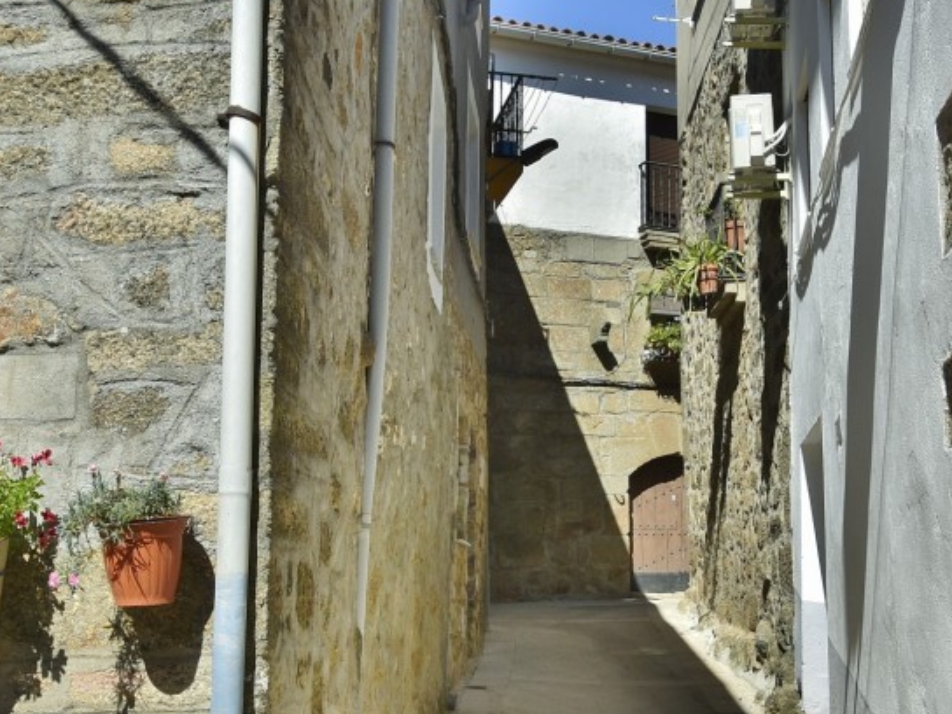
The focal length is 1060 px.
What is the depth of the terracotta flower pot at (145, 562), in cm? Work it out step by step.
Edge pixels: (145, 520), (145, 608)
Actual span ≈ 18.6 cm
Apparent span = 608 - 520 = 88 px
Depth = focal length · actual span / apparent span = 1060 · 18.6 / 88 = 224.0 cm
